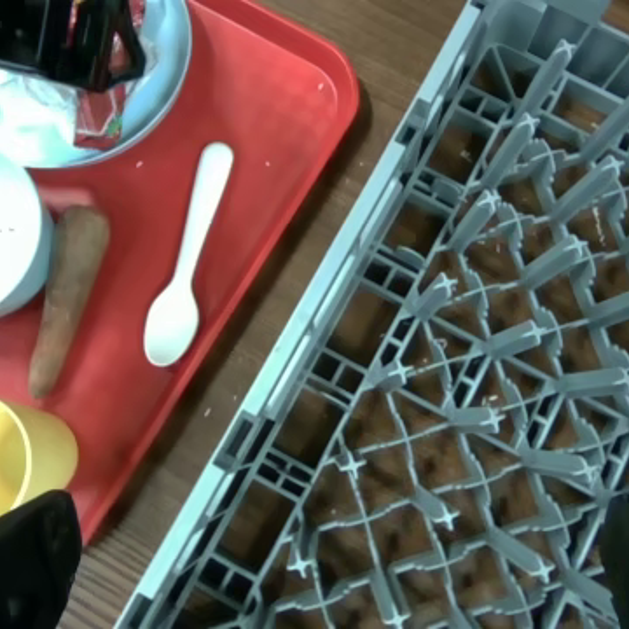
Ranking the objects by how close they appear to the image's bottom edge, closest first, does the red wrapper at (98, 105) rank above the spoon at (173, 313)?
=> no
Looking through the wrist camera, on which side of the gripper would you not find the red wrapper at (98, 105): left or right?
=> right
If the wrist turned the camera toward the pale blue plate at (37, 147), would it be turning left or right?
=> left
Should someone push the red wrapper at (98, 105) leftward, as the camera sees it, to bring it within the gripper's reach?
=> no
